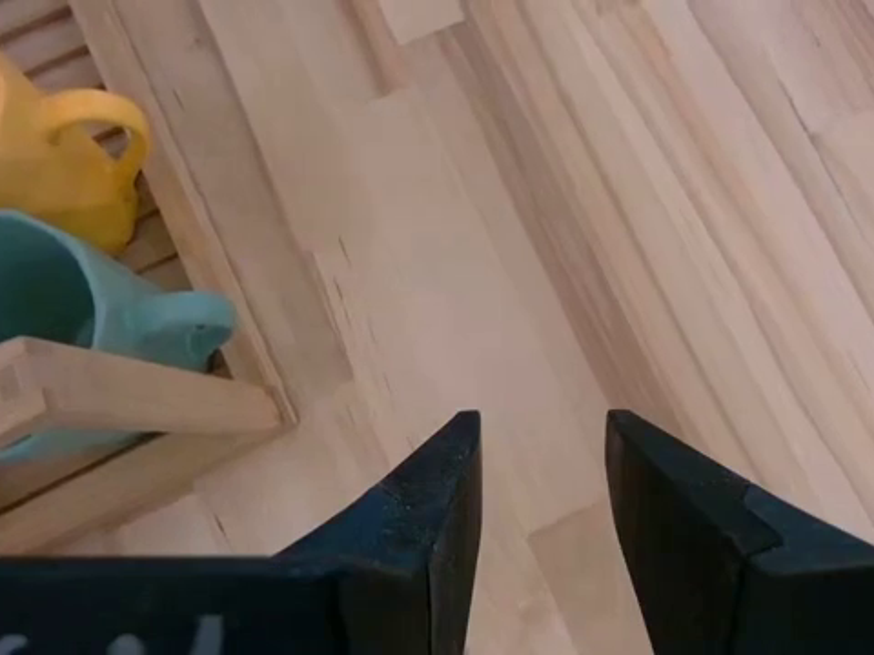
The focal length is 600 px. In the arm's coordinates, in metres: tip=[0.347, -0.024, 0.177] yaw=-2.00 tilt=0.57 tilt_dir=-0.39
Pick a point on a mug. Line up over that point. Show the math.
Mug: at (8, 151)
Where the gripper would land: (527, 450)
Offset right in the picture ≈ -0.192 m
Offset up in the picture ≈ 0.106 m
Picture right, in the arm's axes = (cos(yaw), sin(yaw)) = (cos(-2.00), sin(-2.00)) = (-0.416, -0.909)
Picture up, in the arm's axes = (-sin(yaw), cos(yaw)) = (0.909, -0.416)
Move = offset right · picture right + offset up · picture up = -0.192 · (-0.416, -0.909) + 0.106 · (0.909, -0.416) = (0.176, 0.130) m
Goal = tip + move = (0.347, -0.024) + (0.176, 0.130) = (0.523, 0.106) m
Distance to move = √(0.176² + 0.130²) = 0.219 m
Lined up to begin with (within 0.02 m)? 0.219 ≥ 0.02, so no
